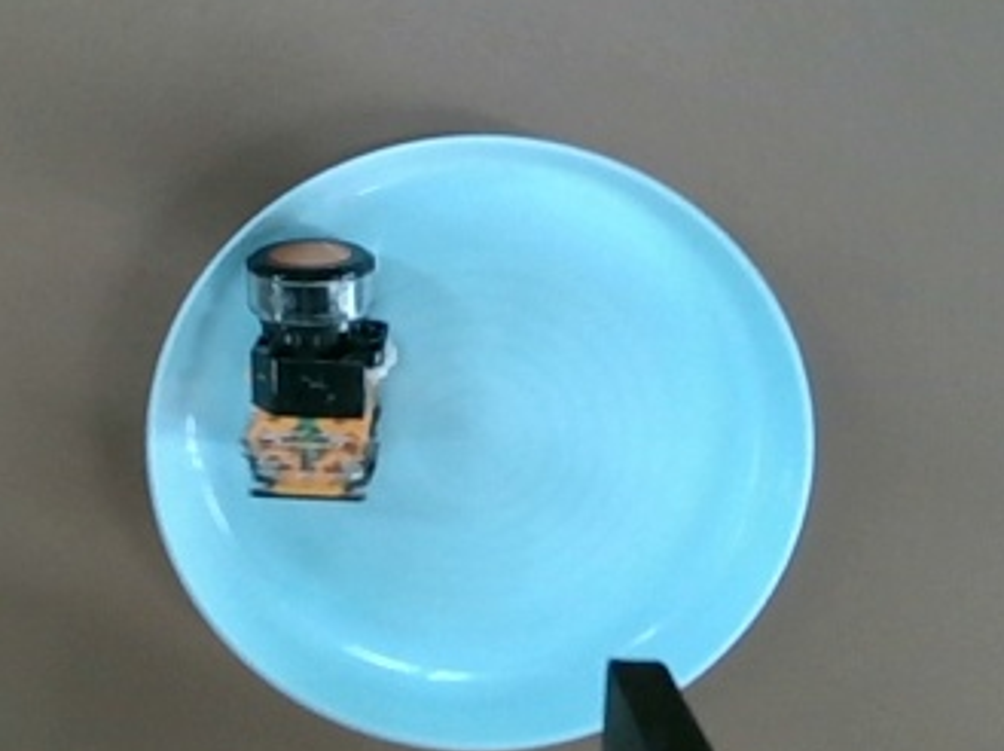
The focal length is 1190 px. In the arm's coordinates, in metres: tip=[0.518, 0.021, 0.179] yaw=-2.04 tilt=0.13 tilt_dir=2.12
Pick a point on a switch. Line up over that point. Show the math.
Switch: at (312, 373)
Where the gripper would land: (336, 359)
Gap right in the image ≈ -0.006 m
Gap up in the image ≈ -0.004 m
Image right, in the arm's axes = (cos(yaw), sin(yaw)) = (cos(-2.04), sin(-2.04)) = (-0.452, -0.892)
Image up, in the arm's axes = (-sin(yaw), cos(yaw)) = (0.892, -0.452)
Move = gap right * image right + gap up * image up = -0.006 * (-0.452, -0.892) + (-0.004) * (0.892, -0.452) = (-0.001, 0.007) m
Target = tip + move = (0.518, 0.021) + (-0.001, 0.007) = (0.517, 0.028) m
Distance to move = sqrt((-0.001)^2 + 0.007^2) = 0.007 m
Already lined up (within 0.02 m)? 0.007 < 0.02, so yes
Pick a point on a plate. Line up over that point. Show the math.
Plate: at (584, 499)
Where the gripper would land: (336, 359)
Gap right in the image ≈ 0.070 m
Gap up in the image ≈ -0.052 m
Image right, in the arm's axes = (cos(yaw), sin(yaw)) = (cos(-2.04), sin(-2.04)) = (-0.452, -0.892)
Image up, in the arm's axes = (-sin(yaw), cos(yaw)) = (0.892, -0.452)
Move = gap right * image right + gap up * image up = 0.070 * (-0.452, -0.892) + (-0.052) * (0.892, -0.452) = (-0.078, -0.039) m
Target = tip + move = (0.518, 0.021) + (-0.078, -0.039) = (0.440, -0.018) m
Distance to move = sqrt((-0.078)^2 + (-0.039)^2) = 0.087 m
Already lined up (within 0.02 m)? 0.087 >= 0.02, so no
